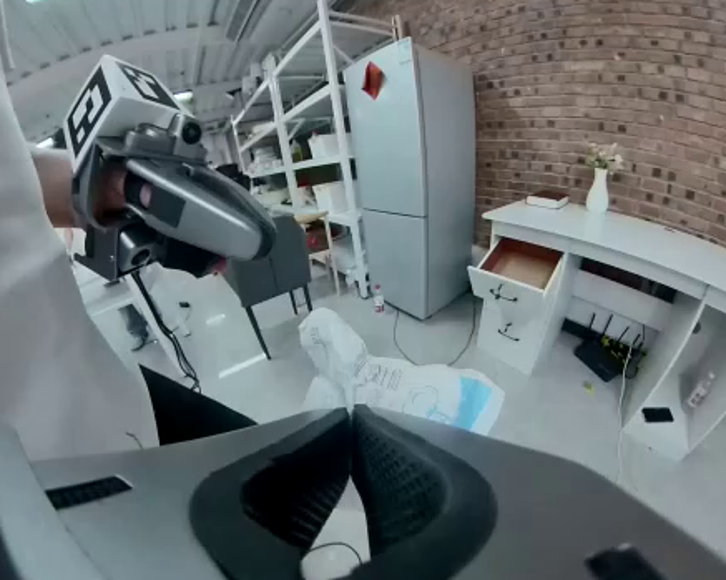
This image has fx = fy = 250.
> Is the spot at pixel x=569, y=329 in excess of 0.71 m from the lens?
Yes
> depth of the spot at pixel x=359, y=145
1.47 m
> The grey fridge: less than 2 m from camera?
Yes
